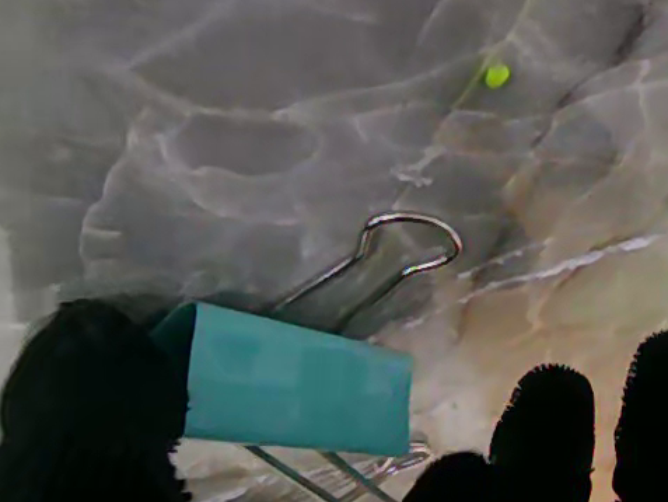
Operator: How far is point column 643, row 253 from me, looking through this camera? Tell me briefly.
Robot: It's 0.149 m away.
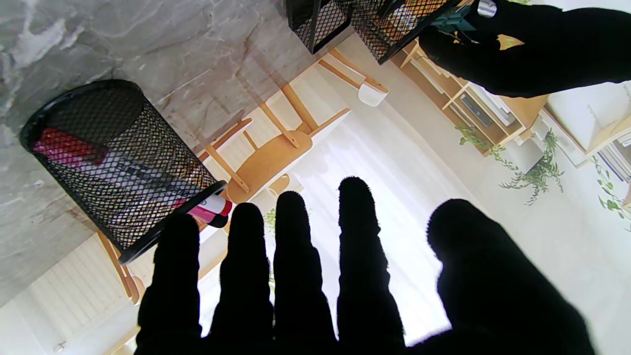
Operator: How far is the pink-and-white marker at column 212, row 209 from me, looking through this camera? Tell me briefly.
Robot: It's 0.227 m away.
